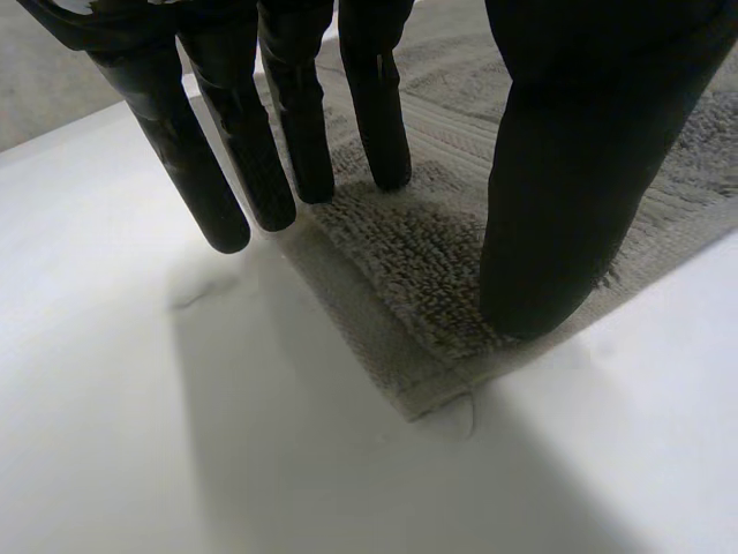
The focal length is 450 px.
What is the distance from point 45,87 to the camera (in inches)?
22.52

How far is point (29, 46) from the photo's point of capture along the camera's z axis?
0.547m

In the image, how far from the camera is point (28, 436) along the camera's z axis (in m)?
0.180

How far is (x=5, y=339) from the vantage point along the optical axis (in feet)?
0.762

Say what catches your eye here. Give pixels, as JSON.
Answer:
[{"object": "towel", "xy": [415, 253]}]
